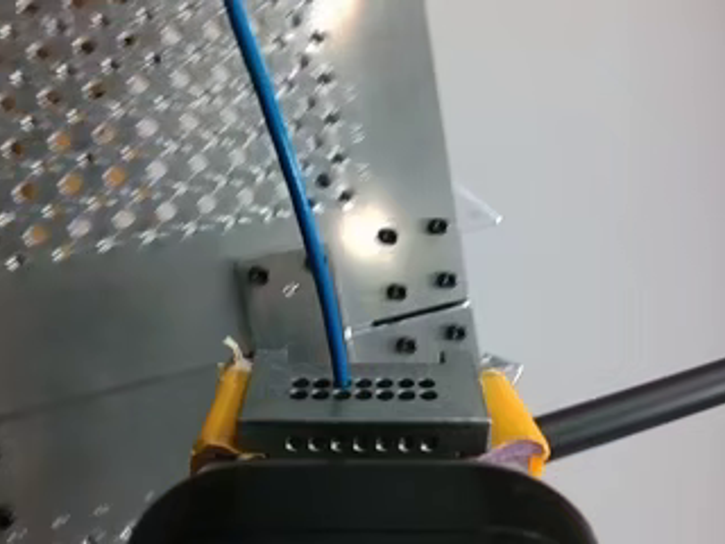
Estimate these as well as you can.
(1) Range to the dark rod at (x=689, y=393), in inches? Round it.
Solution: 18 inches
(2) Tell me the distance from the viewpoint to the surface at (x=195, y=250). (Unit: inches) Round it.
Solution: 13 inches
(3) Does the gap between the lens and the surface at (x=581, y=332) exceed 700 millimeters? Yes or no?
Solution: no
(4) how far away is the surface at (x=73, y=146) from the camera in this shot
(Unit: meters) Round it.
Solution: 0.32 meters
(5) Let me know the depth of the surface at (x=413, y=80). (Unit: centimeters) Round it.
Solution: 37 centimeters
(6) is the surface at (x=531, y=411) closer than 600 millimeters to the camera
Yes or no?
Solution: yes
